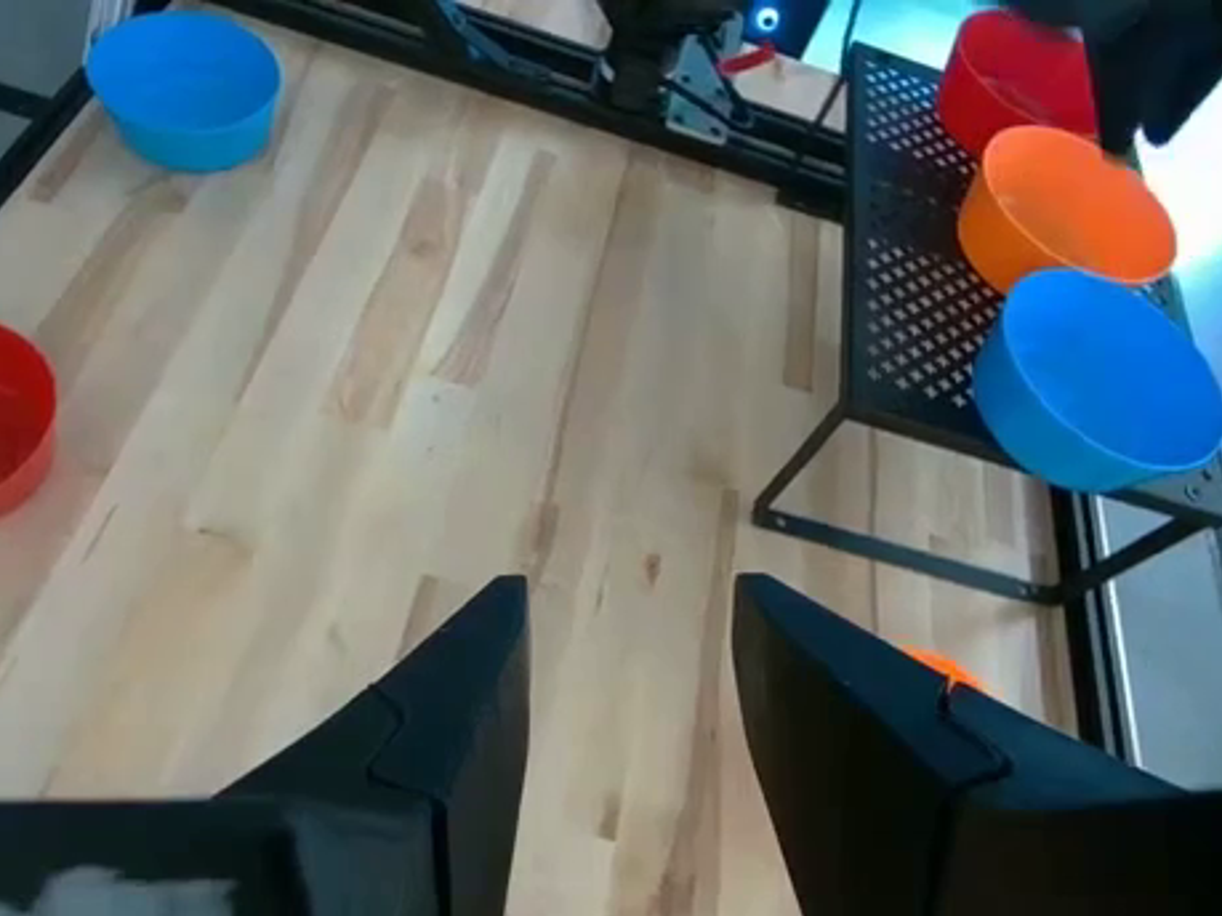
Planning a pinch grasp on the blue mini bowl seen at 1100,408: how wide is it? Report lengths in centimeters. 11.8
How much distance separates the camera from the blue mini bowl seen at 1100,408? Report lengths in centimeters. 44.9
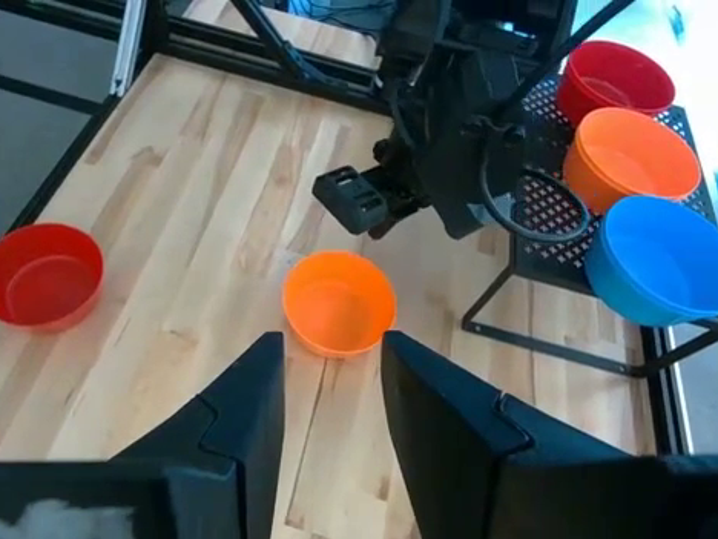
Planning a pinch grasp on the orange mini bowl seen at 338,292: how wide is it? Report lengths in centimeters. 11.4
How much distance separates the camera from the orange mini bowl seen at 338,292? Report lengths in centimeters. 56.8
